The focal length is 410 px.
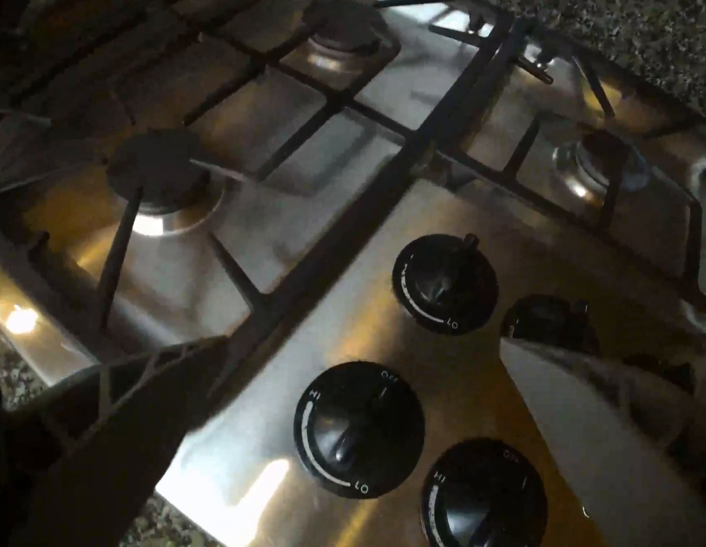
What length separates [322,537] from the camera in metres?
0.191

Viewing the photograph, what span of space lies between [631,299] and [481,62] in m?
0.235

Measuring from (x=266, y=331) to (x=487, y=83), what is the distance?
0.900ft

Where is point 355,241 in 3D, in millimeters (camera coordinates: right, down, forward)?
(1, -21, 265)

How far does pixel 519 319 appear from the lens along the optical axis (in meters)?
0.244

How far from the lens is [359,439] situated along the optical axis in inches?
8.01

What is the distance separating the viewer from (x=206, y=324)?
0.250 meters

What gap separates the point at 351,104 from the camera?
0.954 feet

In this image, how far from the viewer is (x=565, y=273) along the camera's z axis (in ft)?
0.873

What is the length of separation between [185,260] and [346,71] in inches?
8.28

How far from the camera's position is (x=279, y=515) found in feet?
0.636

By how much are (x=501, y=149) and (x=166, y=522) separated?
326mm

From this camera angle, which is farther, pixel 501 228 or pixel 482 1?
pixel 482 1

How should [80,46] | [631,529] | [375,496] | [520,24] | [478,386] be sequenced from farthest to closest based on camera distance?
1. [520,24]
2. [80,46]
3. [478,386]
4. [375,496]
5. [631,529]

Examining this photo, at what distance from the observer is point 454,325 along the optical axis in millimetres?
240

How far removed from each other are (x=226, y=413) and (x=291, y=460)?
0.136 feet

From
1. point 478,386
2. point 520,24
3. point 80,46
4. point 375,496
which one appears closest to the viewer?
point 375,496

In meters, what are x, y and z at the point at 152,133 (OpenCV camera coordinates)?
(-0.146, -0.099, 0.275)

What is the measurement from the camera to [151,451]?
0.265ft

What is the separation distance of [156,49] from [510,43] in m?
0.324

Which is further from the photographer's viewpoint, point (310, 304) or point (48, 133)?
point (48, 133)

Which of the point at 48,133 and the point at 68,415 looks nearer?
the point at 68,415

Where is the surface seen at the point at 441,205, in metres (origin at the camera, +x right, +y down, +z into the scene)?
(0.063, -0.048, 0.282)
